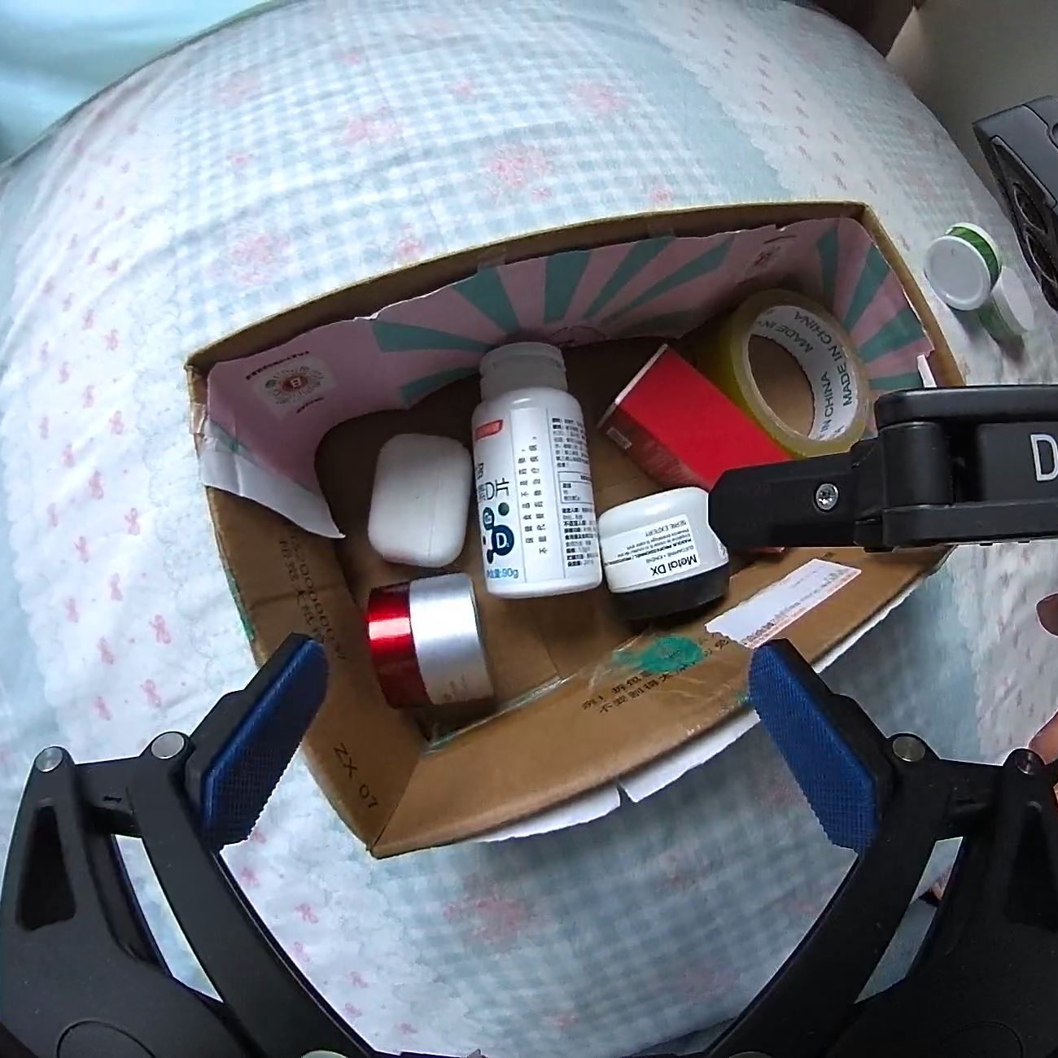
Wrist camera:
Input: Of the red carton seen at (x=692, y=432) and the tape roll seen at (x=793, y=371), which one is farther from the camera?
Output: The tape roll.
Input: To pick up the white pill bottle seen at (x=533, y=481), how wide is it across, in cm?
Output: Roughly 4.5 centimetres.
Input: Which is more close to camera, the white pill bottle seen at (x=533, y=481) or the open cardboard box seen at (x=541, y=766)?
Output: The open cardboard box.
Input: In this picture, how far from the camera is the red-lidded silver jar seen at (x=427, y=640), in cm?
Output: Roughly 16.7 centimetres.
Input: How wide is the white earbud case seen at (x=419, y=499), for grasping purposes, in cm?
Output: Roughly 4.2 centimetres.
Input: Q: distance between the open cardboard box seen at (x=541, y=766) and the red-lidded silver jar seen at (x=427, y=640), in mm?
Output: Roughly 59 millimetres.
